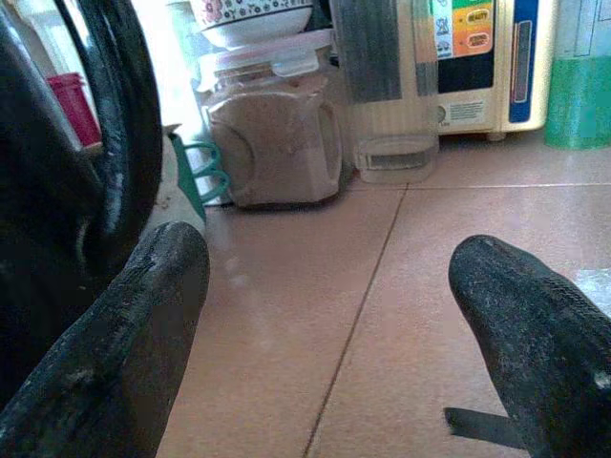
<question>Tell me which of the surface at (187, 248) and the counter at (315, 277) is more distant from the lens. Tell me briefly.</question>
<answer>Probably the counter at (315, 277).</answer>
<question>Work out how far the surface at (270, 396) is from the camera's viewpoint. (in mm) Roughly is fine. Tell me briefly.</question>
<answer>Roughly 186mm.</answer>
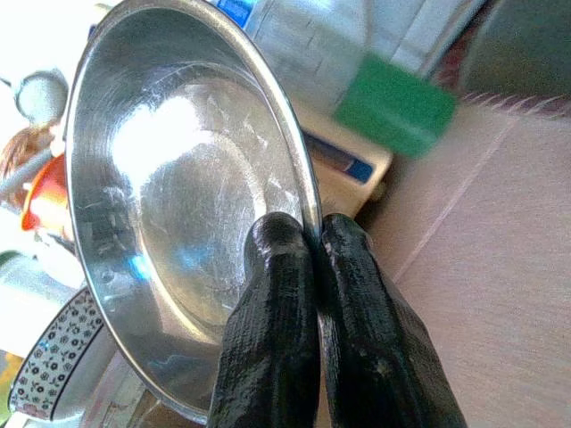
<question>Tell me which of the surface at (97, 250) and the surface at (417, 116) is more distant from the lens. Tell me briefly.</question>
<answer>Probably the surface at (417, 116).</answer>
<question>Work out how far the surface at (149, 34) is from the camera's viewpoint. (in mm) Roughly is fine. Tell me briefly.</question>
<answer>Roughly 134mm.</answer>
